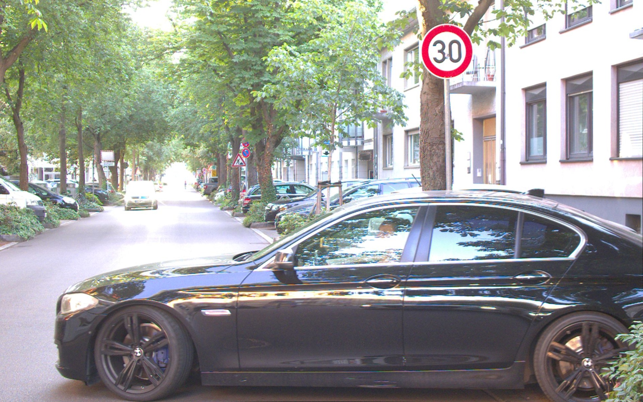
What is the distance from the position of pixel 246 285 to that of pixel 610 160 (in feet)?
59.0

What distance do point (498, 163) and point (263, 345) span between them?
2774cm

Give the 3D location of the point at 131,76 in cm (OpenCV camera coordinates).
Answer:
(-816, -517, 4983)

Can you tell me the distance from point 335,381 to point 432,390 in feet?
2.11

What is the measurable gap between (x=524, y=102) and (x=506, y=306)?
23.8 m

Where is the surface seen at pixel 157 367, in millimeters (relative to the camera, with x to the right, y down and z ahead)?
(-1092, 1143, 7748)

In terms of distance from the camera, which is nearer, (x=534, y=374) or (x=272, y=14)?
(x=534, y=374)

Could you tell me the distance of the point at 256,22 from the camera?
4087 cm

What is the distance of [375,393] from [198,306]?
1.32m

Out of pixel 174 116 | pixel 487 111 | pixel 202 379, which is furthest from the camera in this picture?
pixel 174 116

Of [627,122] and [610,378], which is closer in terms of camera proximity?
[610,378]

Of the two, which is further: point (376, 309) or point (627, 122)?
point (627, 122)

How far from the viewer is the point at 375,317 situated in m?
7.53

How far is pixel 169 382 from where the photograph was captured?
7708 mm

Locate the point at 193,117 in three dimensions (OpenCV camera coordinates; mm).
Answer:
(-8443, -5306, 76808)

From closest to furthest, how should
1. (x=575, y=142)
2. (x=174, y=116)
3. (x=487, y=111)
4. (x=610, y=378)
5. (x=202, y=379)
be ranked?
(x=610, y=378), (x=202, y=379), (x=575, y=142), (x=487, y=111), (x=174, y=116)

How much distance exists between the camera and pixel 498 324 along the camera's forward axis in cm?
735

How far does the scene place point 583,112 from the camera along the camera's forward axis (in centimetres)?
2676

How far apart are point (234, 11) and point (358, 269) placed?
33729mm

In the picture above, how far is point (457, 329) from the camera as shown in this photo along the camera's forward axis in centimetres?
746

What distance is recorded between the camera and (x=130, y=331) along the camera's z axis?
7872 mm

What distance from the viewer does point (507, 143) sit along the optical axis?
31973mm

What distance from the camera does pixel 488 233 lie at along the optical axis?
25.0 ft
